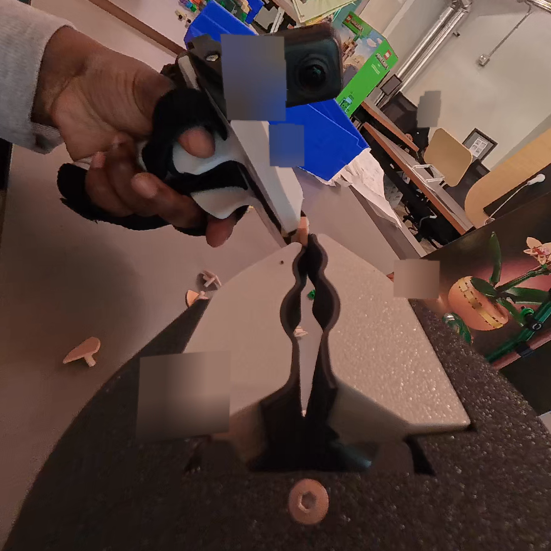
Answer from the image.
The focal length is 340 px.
depth reading for pixel (0,86): 7 inches
depth reading for pixel (479,73): 181 inches
depth reading for pixel (12,99): 8 inches
depth reading for pixel (474,117): 181 inches
depth reading for pixel (255,378): 3 inches
depth reading for pixel (321,409): 9 inches
pixel (331,177) camera depth: 25 inches
